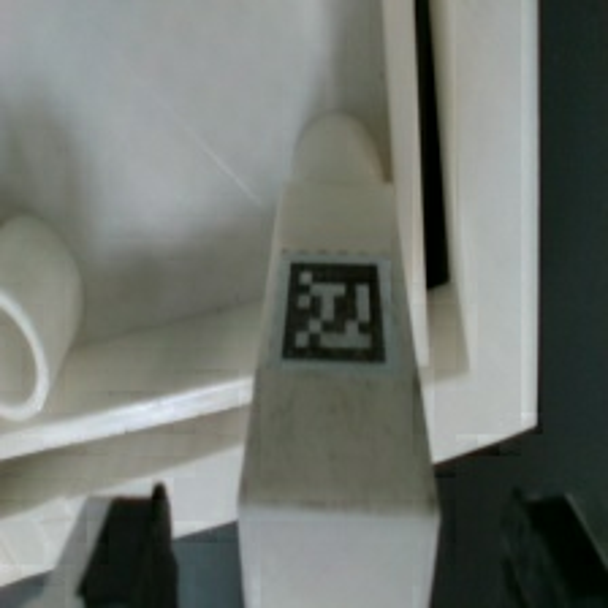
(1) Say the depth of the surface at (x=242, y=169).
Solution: 0.148 metres
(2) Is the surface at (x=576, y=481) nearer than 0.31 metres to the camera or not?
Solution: yep
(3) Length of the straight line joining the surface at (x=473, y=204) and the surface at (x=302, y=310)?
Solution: 0.056 metres
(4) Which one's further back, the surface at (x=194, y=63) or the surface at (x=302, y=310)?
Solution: the surface at (x=194, y=63)
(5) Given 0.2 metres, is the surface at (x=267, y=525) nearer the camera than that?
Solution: yep
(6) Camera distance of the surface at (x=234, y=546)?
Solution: 0.210 metres
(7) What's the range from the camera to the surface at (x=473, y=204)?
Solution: 0.118 metres
